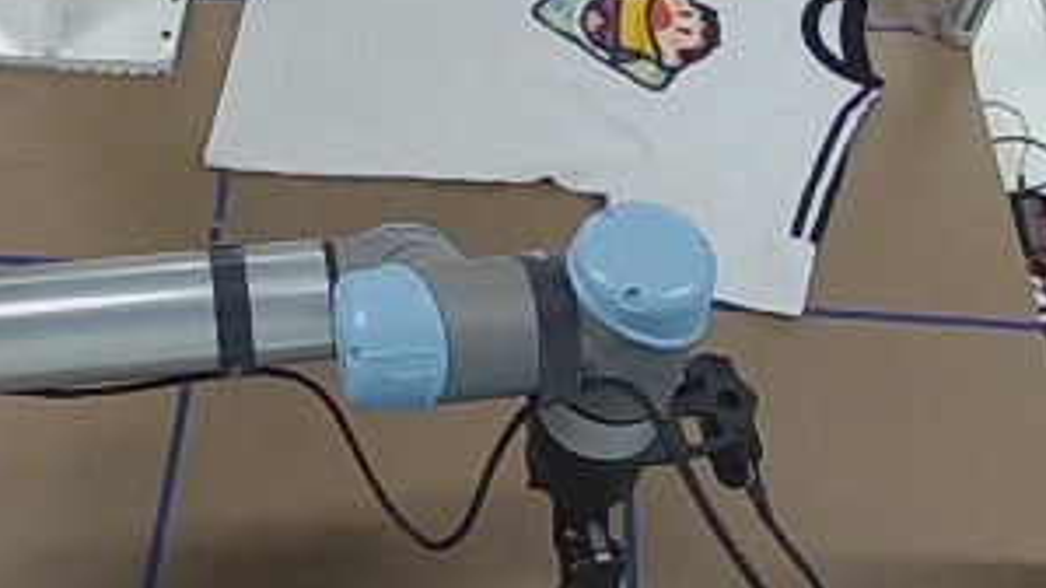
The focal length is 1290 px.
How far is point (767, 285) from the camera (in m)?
1.245
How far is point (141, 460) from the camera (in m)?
1.140
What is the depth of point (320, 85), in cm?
140.2
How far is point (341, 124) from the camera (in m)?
1.376
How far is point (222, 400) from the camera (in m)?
1.173
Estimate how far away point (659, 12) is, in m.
1.476
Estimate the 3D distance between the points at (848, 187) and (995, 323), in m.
0.200
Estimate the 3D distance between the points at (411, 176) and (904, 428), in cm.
52.9
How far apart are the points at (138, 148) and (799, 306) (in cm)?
68.5
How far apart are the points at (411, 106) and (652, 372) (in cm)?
74.9
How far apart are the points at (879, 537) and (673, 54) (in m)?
0.592
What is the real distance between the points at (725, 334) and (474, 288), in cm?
61.9
